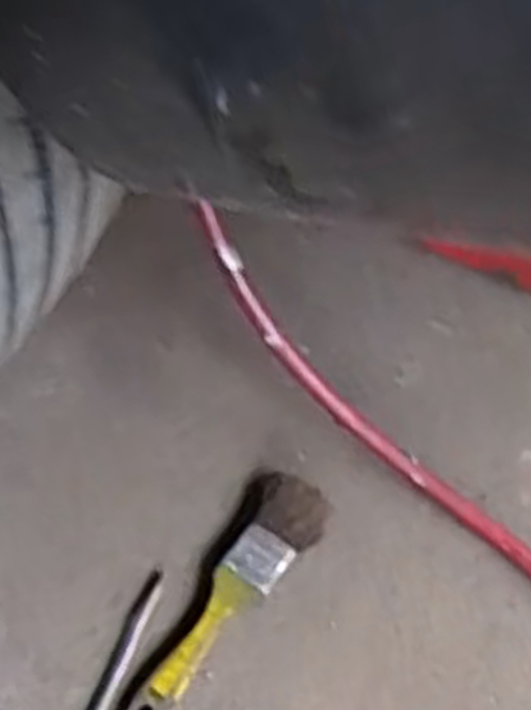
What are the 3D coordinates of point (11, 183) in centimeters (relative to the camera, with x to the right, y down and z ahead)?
(-8.9, -5.9, 41.1)

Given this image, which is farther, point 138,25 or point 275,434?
point 275,434

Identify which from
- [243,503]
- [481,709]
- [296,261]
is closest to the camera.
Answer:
[481,709]

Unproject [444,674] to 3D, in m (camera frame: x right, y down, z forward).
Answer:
(0.105, 0.187, 0.625)

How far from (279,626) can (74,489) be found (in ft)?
0.522

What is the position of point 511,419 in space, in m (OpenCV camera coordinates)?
(0.157, 0.041, 0.696)

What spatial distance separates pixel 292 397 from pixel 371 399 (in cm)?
5.2

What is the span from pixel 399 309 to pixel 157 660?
0.277 meters

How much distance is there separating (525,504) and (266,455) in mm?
166

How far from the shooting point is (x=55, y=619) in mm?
657

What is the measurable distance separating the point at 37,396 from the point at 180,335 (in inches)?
3.93

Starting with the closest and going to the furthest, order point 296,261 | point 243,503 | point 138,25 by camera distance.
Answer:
point 138,25 < point 243,503 < point 296,261

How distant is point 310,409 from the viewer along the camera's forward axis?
706 millimetres

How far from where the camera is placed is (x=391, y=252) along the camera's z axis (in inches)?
29.67

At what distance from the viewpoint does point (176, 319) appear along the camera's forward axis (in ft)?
2.430

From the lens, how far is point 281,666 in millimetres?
632

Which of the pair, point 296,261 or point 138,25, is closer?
point 138,25

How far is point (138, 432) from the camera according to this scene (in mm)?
714

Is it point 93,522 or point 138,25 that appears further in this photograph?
point 93,522

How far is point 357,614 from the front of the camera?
0.641m

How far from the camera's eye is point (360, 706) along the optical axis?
62.2 centimetres

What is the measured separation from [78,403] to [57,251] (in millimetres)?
265

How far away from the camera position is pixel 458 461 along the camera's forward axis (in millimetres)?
688
